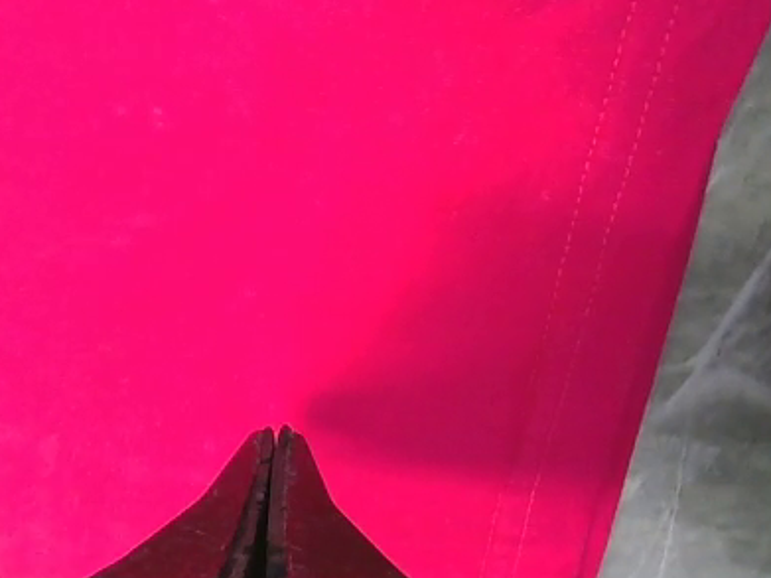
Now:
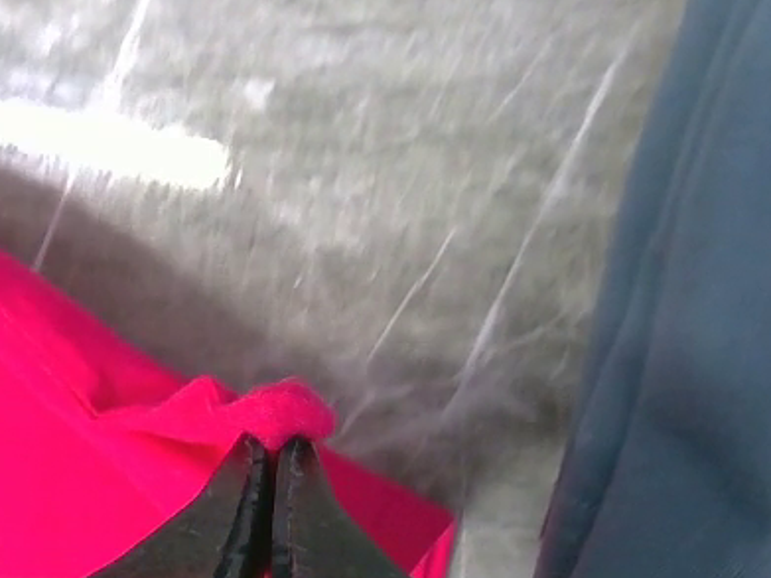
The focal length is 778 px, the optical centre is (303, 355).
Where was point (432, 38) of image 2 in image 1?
out of view
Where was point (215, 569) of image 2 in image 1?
on the gripper
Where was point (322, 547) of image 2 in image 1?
on the gripper
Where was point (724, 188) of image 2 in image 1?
out of view
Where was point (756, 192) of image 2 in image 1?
out of view
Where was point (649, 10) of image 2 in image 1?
out of view
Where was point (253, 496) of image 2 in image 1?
on the gripper
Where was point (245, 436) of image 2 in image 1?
on the gripper
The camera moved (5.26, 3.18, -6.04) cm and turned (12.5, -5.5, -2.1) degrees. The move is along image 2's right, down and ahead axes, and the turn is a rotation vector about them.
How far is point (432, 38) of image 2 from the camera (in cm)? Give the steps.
In image 1: out of view, so can't triangulate
Depth by eye ≈ 18.9 cm
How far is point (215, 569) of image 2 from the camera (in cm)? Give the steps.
In image 1: it moves with the camera, so can't triangulate
Depth by eye ≈ 8.3 cm
